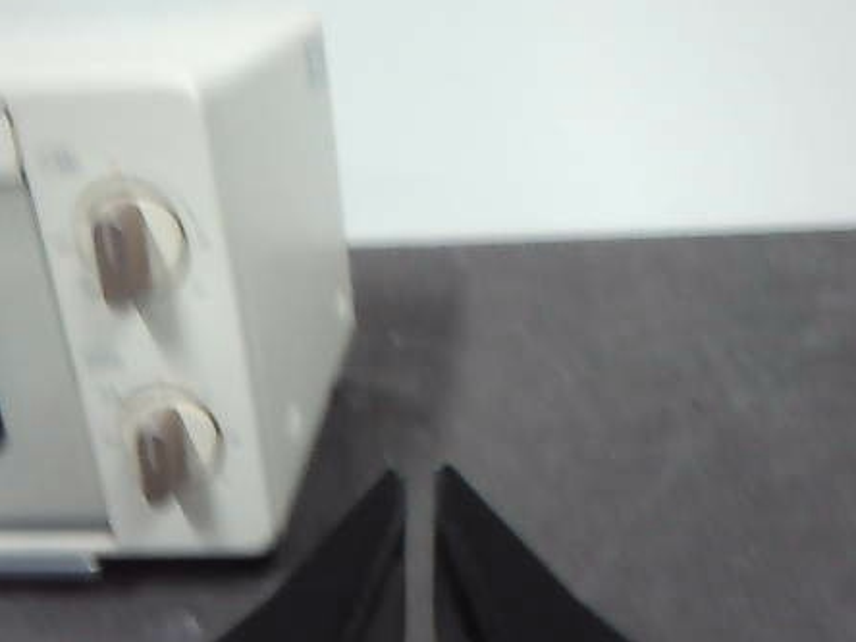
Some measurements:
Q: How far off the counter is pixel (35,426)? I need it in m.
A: Approximately 0.080 meters
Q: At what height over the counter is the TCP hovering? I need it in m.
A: Approximately 0.166 meters
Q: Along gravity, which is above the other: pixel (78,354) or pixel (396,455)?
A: Pixel (78,354)
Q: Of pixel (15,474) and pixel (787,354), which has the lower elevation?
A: Pixel (787,354)
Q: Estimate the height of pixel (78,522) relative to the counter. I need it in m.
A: Approximately 0.038 meters
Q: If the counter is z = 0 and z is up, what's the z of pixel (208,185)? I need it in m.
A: Approximately 0.170 meters
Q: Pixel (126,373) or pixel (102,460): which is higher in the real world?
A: Pixel (126,373)
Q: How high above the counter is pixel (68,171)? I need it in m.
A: Approximately 0.177 meters
